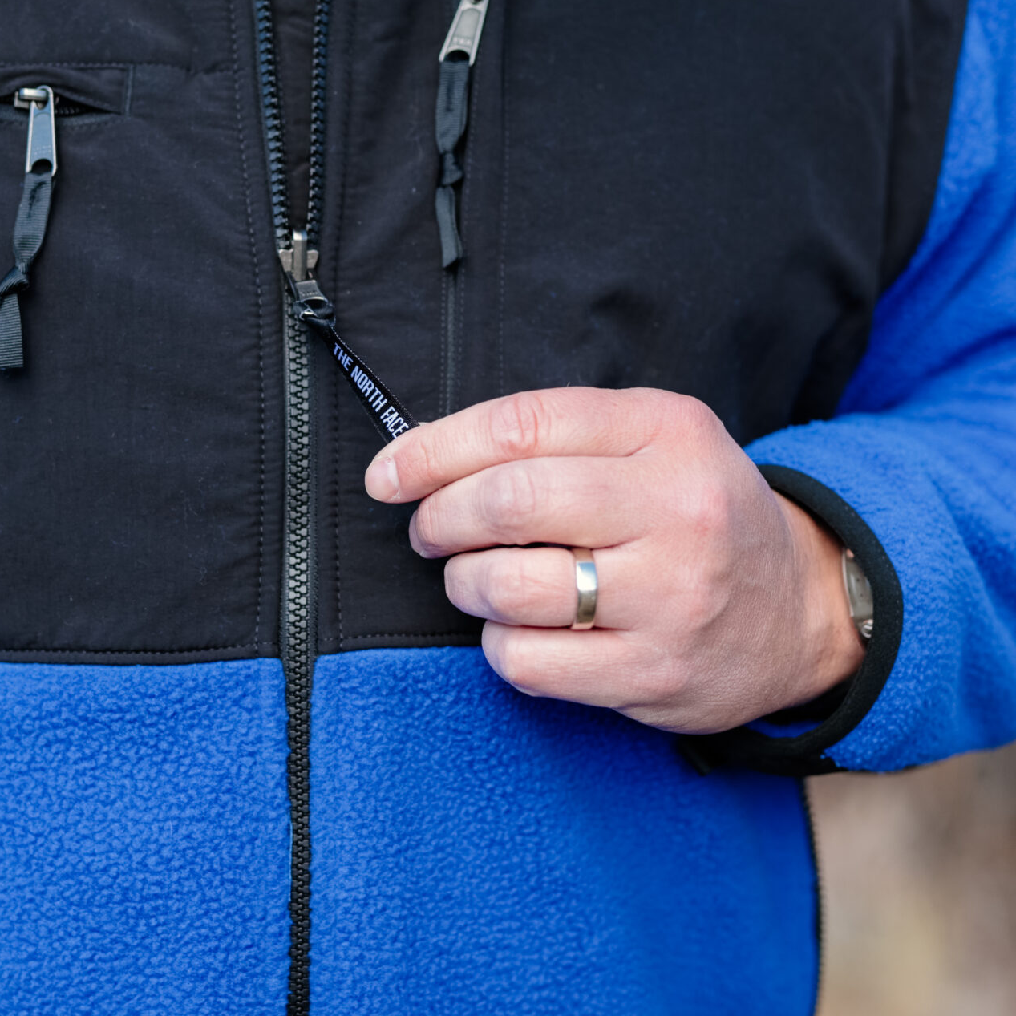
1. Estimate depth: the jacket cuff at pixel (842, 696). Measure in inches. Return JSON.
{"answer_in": 20.5}
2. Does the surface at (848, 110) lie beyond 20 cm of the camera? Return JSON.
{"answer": true}
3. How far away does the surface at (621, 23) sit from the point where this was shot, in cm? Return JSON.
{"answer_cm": 52.8}
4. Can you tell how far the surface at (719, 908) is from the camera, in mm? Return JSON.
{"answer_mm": 537}
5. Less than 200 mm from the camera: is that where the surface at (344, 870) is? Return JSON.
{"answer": false}
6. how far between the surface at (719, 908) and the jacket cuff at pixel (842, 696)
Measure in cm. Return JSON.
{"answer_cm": 6.8}
